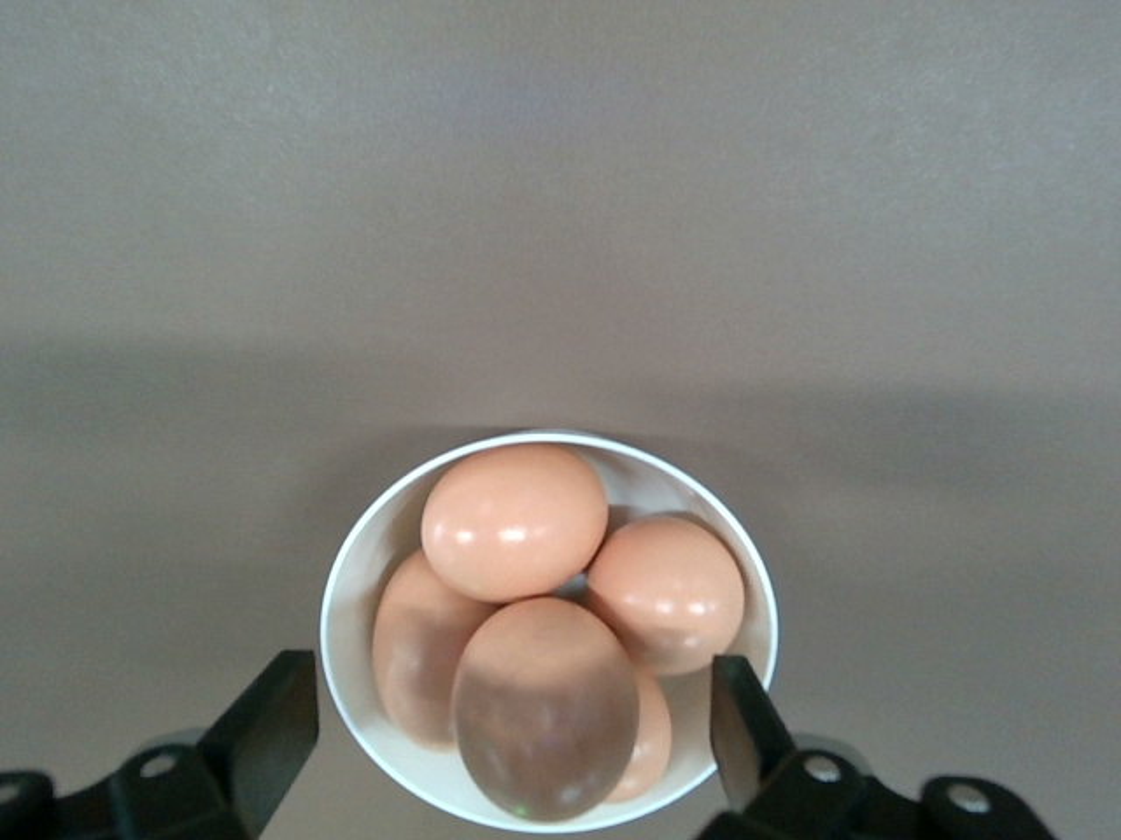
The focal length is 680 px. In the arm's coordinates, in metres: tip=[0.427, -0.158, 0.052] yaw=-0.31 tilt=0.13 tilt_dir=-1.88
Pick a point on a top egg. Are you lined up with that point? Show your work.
Top egg: pixel (542, 706)
Going straight down, the gripper lands at: (520, 669)
Error right in the picture ~ 0.006 m
Error up in the picture ~ 0.001 m
Picture right, in the arm's axes = (cos(yaw), sin(yaw)) = (cos(-0.31), sin(-0.31)) = (0.952, -0.305)
Picture up, in the arm's axes = (-sin(yaw), cos(yaw)) = (0.305, 0.952)
Move = error right * picture right + error up * picture up = 0.006 * (0.952, -0.305) + 0.001 * (0.305, 0.952) = (0.006, -0.001) m
New position = tip + move = (0.427, -0.158) + (0.006, -0.001) = (0.433, -0.159) m
Length of the move = sqrt(0.006**2 + (-0.001)**2) = 0.006 m
Lined up (within 0.02 m)? 0.006 < 0.02, so yes
